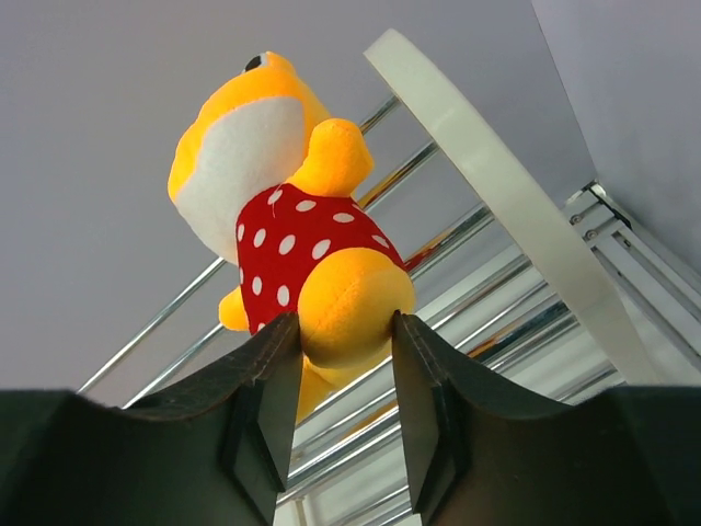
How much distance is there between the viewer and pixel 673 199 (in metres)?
0.391

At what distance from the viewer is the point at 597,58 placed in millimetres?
332

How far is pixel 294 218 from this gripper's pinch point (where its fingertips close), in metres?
0.050

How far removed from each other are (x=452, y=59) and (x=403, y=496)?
0.485m

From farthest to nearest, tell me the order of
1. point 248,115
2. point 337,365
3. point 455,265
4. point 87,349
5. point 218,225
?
point 455,265
point 87,349
point 218,225
point 248,115
point 337,365

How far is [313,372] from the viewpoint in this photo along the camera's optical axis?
16.4cm

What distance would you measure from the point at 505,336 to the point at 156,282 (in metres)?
0.380

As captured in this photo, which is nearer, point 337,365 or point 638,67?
point 337,365

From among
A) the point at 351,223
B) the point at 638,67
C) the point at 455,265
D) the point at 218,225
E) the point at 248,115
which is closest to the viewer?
the point at 351,223

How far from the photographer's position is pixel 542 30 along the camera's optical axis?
0.376 metres

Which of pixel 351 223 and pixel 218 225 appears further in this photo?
pixel 218 225

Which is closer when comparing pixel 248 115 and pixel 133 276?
pixel 248 115

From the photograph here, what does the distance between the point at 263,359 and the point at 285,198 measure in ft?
0.343

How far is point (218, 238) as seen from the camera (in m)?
0.224

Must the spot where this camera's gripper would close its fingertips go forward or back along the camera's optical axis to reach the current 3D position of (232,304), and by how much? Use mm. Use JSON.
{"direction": "forward", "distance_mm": 71}

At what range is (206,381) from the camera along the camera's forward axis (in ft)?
0.276

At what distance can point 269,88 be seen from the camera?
19.9 centimetres

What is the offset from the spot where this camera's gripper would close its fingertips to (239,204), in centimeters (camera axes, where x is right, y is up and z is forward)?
(-5.0, 4.6, 6.0)

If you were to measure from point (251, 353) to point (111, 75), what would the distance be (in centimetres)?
28.9

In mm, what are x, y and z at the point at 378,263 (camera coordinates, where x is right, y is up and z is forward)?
(10, -1, 141)

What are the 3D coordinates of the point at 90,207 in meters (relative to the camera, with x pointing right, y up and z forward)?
(-0.220, 0.046, 0.364)

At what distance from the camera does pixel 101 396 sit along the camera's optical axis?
0.555 m

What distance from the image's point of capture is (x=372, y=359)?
146mm

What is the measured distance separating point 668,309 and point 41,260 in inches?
24.26

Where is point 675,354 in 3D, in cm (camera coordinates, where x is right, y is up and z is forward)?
(31.9, -9.1, 41.5)

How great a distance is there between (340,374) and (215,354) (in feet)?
1.462

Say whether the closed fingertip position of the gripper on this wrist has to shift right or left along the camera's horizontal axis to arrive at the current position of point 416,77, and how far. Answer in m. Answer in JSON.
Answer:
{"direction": "right", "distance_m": 0.027}
